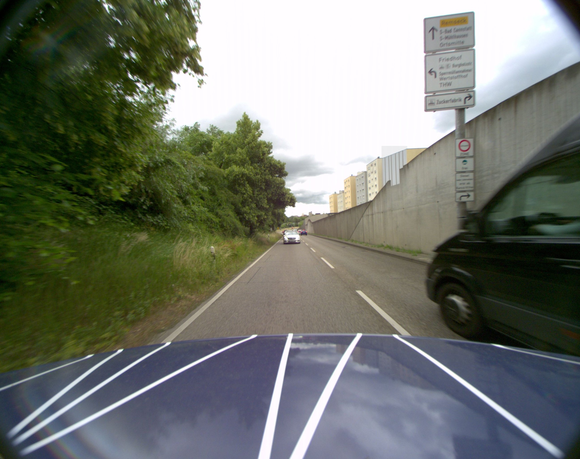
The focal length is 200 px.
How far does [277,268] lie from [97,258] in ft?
19.2

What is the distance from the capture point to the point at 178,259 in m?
6.44

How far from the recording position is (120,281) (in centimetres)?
404

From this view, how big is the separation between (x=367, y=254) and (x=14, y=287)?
12574mm

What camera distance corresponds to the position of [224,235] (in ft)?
46.3

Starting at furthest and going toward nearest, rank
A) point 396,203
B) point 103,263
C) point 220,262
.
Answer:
point 396,203, point 220,262, point 103,263

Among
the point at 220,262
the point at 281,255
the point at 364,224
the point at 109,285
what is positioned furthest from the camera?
the point at 364,224

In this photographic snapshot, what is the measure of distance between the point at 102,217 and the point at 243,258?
639cm

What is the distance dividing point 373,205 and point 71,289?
15.2 m

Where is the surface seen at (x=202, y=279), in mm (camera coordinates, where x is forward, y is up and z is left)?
(6053, -1424, 2629)

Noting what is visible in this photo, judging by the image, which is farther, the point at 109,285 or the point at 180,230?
the point at 180,230

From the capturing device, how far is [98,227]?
624 centimetres

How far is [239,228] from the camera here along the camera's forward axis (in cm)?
1498

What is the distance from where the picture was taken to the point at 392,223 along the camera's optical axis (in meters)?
12.2

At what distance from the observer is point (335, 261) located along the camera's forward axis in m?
10.0

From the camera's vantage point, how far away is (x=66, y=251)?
425cm

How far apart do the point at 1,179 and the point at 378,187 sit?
82876mm

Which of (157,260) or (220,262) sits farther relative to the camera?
(220,262)

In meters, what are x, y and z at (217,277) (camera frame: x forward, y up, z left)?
(6.99, -1.56, 2.52)

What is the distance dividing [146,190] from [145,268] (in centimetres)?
355

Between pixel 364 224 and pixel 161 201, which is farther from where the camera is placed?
pixel 364 224

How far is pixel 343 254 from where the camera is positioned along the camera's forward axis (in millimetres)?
13153

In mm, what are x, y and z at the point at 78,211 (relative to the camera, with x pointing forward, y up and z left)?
(6126, 600, 6393)
